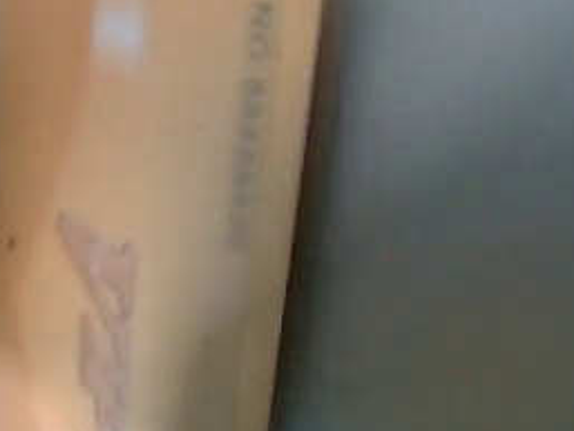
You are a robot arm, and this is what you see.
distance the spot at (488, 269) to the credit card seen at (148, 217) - 3.9 cm.
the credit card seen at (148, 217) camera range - 10.2 cm.
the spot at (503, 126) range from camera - 8.1 cm.
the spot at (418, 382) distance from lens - 9.1 cm.
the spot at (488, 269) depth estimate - 8.4 cm.
